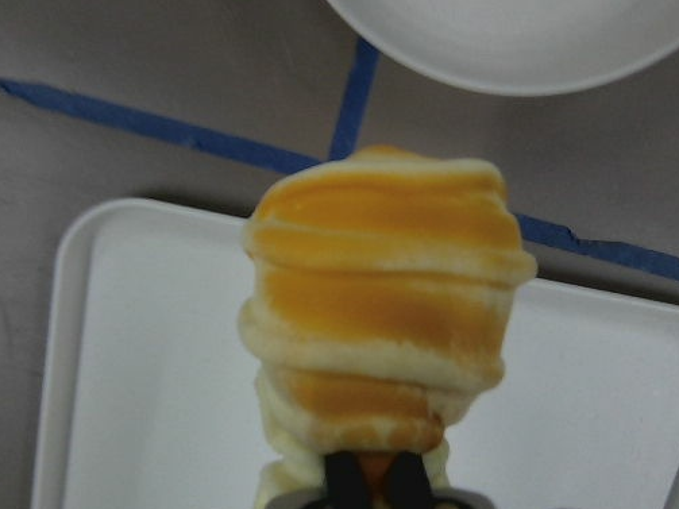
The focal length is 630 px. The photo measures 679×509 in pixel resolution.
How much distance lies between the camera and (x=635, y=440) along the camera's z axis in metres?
0.297

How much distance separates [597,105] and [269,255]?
0.180m

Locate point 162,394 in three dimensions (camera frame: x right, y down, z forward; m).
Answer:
(-0.081, 0.064, 0.286)

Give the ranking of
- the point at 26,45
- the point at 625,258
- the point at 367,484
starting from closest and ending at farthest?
the point at 367,484, the point at 26,45, the point at 625,258

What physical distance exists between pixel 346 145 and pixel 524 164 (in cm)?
7.5

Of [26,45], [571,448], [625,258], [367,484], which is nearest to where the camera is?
[367,484]

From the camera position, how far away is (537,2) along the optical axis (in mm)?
243

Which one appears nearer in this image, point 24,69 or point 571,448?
point 24,69

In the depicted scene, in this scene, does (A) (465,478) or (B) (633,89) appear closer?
(B) (633,89)

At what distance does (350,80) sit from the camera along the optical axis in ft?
0.838

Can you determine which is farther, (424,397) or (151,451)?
(151,451)

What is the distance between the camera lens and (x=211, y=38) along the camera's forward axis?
25.0 cm

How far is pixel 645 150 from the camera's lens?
265 millimetres

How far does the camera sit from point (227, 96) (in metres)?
0.256

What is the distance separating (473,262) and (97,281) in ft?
0.614

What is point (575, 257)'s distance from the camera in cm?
27.6

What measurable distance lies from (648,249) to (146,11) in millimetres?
233

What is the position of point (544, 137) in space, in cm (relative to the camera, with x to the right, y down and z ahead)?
(8.5, -4.9, 26.3)

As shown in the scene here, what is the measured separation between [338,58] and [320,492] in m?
0.177

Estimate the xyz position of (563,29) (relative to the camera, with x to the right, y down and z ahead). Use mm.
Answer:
(87, -88, 244)

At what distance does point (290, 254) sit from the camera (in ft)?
0.460

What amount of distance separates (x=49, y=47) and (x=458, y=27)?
0.164m

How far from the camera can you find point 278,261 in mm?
142
